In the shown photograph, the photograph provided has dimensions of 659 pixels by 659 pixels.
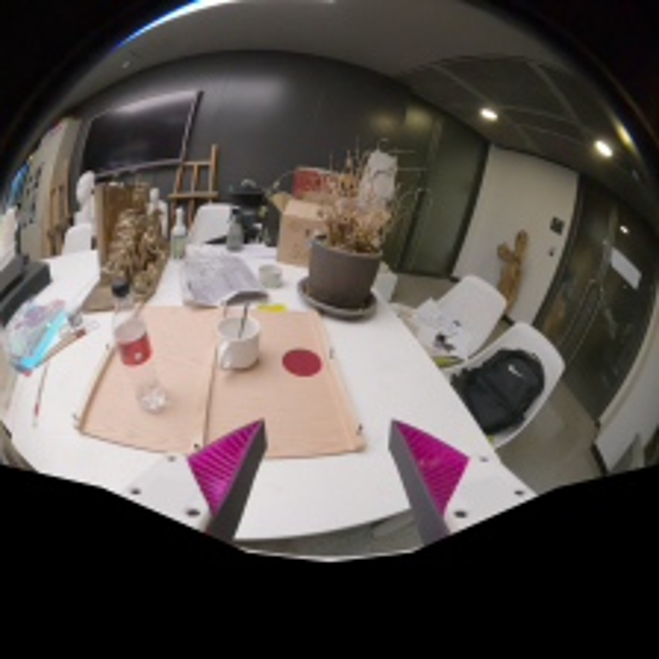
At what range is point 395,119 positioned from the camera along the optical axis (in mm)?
2151

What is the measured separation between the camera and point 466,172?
2925 millimetres

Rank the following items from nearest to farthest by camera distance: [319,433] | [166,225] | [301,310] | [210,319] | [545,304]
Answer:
[319,433] < [210,319] < [301,310] < [166,225] < [545,304]

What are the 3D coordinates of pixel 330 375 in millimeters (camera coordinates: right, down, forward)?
(0, 103, 560)

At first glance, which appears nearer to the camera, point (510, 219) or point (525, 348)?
point (525, 348)

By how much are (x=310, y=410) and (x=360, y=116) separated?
9.703 feet

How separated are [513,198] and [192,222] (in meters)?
4.209

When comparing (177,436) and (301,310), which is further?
(301,310)

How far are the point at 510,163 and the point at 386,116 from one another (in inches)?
82.76

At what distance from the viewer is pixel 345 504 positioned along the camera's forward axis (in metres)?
0.326

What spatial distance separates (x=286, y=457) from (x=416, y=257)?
3.734 meters

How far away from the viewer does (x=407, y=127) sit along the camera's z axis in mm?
2308

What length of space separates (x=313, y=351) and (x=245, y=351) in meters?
0.184

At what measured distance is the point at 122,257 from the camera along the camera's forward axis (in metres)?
0.560

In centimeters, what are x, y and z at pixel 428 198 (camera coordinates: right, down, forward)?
(135.3, -180.8, 307.9)

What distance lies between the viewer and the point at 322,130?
2079 millimetres

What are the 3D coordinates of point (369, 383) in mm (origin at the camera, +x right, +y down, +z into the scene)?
(86, 126, 568)

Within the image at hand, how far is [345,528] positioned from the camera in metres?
0.297

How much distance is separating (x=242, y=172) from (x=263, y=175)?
0.714ft

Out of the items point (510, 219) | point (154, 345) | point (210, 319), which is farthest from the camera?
point (510, 219)

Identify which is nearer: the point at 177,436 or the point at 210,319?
the point at 177,436

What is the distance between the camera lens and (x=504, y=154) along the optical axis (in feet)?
8.210

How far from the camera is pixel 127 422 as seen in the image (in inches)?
12.96
